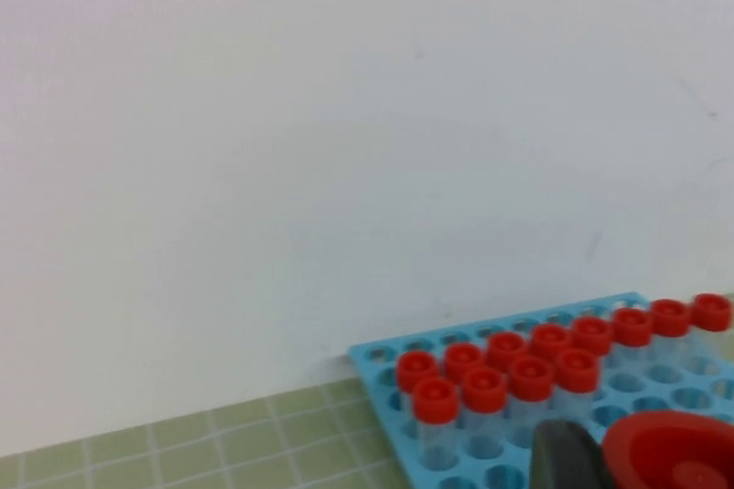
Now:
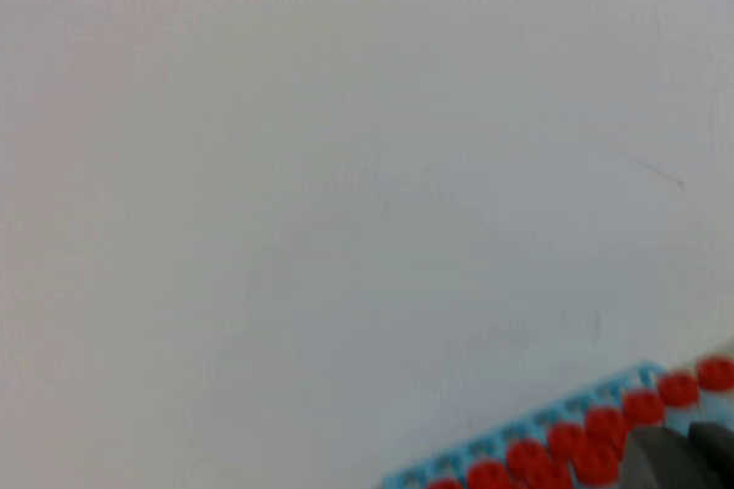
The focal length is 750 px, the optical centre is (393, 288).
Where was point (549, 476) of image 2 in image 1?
[529, 370]
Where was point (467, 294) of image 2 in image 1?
[480, 182]
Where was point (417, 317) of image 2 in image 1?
[423, 193]
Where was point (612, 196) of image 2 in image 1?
[649, 116]
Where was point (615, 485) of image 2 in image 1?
[591, 394]
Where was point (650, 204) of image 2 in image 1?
[683, 135]
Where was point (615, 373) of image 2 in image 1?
[600, 299]
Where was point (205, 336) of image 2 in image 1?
[204, 155]
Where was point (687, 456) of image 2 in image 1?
on the gripper
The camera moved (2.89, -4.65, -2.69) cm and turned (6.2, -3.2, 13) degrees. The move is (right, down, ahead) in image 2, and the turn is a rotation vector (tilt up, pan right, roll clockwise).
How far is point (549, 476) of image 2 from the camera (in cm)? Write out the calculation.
Same point in image 1: (529, 370)
Lens distortion: small
Without the rotation = (529, 370) rotated by (-6.2, 3.2, -13) degrees = (600, 416)
Shift in y = 416 − 476 = -60 px
Pixels from centre = 416 − 288 = 128 px
Depth = (focal length × move down − pixels from centre × move ahead) ÷ shift = (750 × (-4.65) − 128 × (-2.69)) ÷ (-60) = (-3487.5 − (-344.32)) ÷ (-60) = -3143.18 ÷ (-60) = 52.4 cm
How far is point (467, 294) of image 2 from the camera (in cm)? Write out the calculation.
Same point in image 1: (480, 182)
Lens distortion: small
Without the rotation = (480, 182) rotated by (-6.2, 3.2, -13) degrees = (504, 241)
Shift in y = 241 − 294 = -53 px
Pixels from centre = 241 − 288 = -47 px
Depth = (focal length × move down − pixels from centre × move ahead) ÷ shift = (750 × (-4.65) − (-47) × (-2.69)) ÷ (-53) = (-3487.5 − 126.43) ÷ (-53) = -3613.93 ÷ (-53) = 68.2 cm
